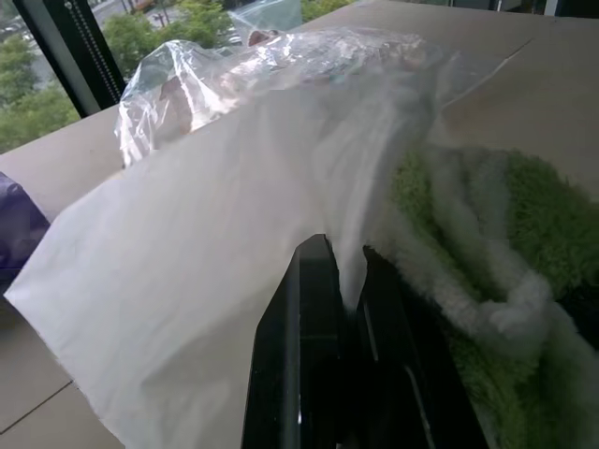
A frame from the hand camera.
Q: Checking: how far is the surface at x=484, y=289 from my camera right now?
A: roughly 0.070 metres
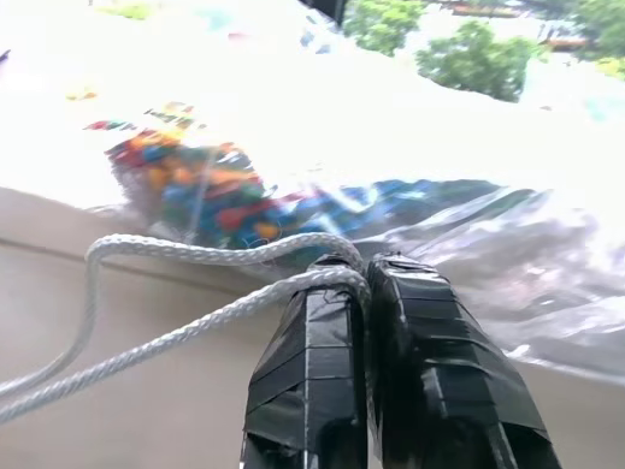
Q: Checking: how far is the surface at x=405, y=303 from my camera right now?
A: roughly 0.070 metres
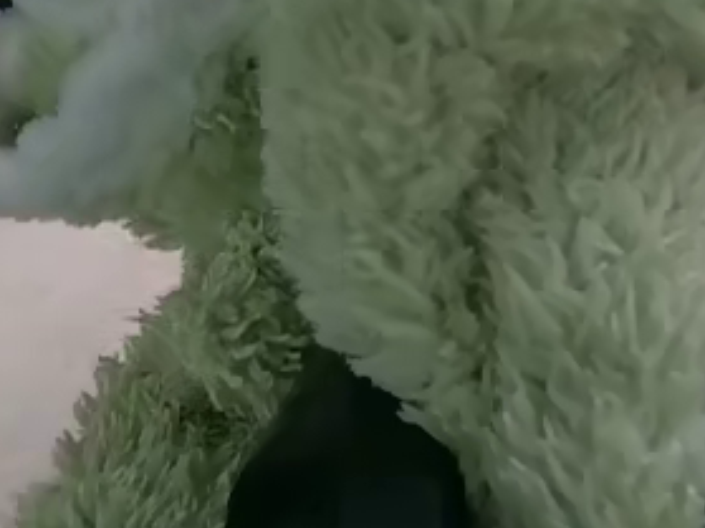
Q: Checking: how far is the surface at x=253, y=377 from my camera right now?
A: roughly 0.080 metres
